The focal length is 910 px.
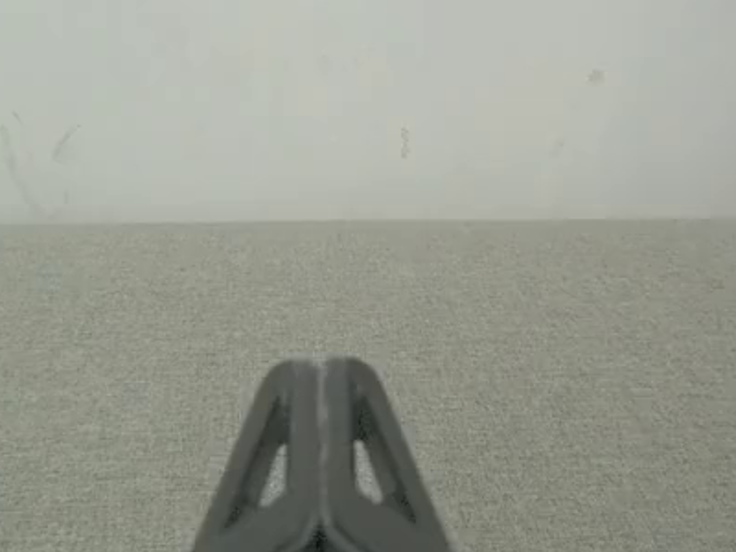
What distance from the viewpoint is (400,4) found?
55.8 centimetres

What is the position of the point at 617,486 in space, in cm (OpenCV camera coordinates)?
(7.7, 6.5, 28.2)

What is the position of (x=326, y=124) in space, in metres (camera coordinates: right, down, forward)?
(-0.028, -0.100, 0.597)

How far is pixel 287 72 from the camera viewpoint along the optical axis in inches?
22.71

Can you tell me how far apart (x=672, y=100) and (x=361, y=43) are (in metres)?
0.214

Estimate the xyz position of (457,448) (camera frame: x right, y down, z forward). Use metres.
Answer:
(0.028, 0.056, 0.294)

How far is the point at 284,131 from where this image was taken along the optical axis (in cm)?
59.8

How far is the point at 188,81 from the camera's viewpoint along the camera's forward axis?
1.886 ft

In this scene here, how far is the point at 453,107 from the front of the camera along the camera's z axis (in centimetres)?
59.8

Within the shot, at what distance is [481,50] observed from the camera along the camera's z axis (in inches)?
22.78

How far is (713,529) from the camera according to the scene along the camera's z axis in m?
0.269

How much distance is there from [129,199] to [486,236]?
0.283 metres

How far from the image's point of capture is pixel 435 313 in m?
0.371

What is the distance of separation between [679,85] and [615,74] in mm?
46

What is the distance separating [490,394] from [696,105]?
14.81 inches

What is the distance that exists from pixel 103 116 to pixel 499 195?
27.4 cm

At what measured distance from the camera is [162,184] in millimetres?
611

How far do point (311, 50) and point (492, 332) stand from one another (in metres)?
0.282
